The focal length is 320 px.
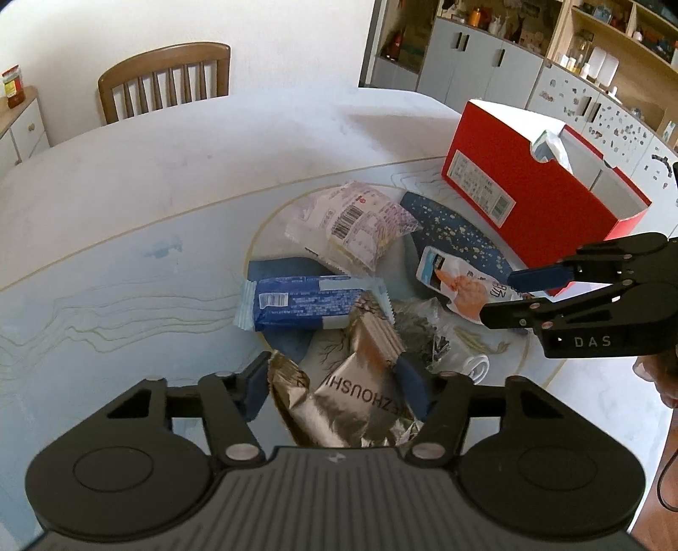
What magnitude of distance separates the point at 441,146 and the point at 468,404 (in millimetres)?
452

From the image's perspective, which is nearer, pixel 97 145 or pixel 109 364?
pixel 109 364

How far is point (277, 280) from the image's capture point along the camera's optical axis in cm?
21.3

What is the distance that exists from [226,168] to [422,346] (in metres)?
0.27

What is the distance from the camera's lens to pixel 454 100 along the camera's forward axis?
2038mm

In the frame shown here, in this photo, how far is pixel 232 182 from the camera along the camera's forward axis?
30.3 cm

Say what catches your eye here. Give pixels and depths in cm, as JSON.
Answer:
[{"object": "round mat", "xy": [449, 221], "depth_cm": 31.4}, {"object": "wooden chair", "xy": [166, 58], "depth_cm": 70.6}, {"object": "crinkled gold snack packet", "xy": [356, 394], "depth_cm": 13.2}, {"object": "dark crumpled wrapper", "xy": [420, 326], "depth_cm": 21.6}, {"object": "open red box", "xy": [509, 191], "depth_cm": 28.6}, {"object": "blue snack bar", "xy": [297, 307], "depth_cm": 19.6}]

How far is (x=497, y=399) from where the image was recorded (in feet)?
0.27

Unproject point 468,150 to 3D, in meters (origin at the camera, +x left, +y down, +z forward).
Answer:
(-0.151, -0.151, 0.316)

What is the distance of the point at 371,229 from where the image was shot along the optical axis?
22.3cm

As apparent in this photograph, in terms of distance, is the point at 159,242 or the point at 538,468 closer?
the point at 538,468

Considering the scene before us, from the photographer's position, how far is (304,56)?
3.309 feet

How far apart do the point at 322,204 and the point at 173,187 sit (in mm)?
173

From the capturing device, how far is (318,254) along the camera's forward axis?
23.1 cm

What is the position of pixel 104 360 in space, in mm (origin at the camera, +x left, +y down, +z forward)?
(157, 53, 170)

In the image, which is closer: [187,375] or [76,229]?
[187,375]

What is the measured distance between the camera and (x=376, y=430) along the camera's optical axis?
125 mm

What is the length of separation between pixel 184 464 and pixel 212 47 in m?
1.14
